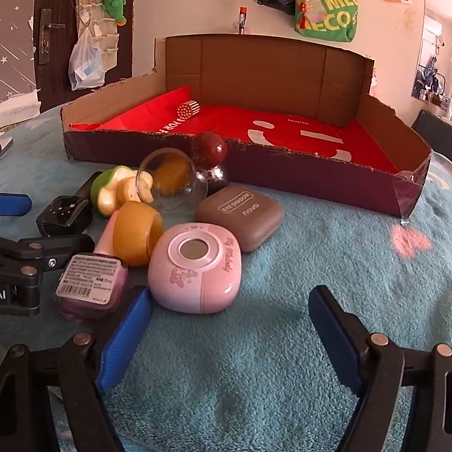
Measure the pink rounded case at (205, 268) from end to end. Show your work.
Real span ≈ 4.3 cm
Edges: (149, 264), (240, 271)
Span in the image = √((240 − 149)² + (271 − 264)²) = 91 px
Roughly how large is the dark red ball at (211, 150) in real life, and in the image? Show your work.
Real span ≈ 2.4 cm
Edges: (191, 149), (227, 151)
Span in the image = √((227 − 191)² + (151 − 149)²) = 36 px
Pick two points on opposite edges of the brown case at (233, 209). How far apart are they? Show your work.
Real span ≈ 4.7 cm
Edges: (211, 195), (271, 234)
Span in the image = √((271 − 211)² + (234 − 195)²) = 72 px
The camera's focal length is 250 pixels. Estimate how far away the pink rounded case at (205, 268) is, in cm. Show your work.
Depth = focal length × real span / span in the image = 250 × 4.3 / 91 = 11.8 cm
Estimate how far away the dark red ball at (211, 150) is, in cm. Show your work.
Depth = focal length × real span / span in the image = 250 × 2.4 / 36 = 16.7 cm
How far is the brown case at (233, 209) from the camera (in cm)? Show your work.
Depth = focal length × real span / span in the image = 250 × 4.7 / 72 = 16.3 cm
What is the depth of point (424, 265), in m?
0.144
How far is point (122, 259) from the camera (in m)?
0.119
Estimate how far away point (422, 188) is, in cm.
16.0
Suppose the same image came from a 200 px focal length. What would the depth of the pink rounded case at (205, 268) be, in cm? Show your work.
Depth = focal length × real span / span in the image = 200 × 4.3 / 91 = 9.5 cm
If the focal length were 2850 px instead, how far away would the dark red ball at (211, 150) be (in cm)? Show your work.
Depth = focal length × real span / span in the image = 2850 × 2.4 / 36 = 190.0 cm
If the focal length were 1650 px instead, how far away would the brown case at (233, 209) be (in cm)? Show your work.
Depth = focal length × real span / span in the image = 1650 × 4.7 / 72 = 107.7 cm
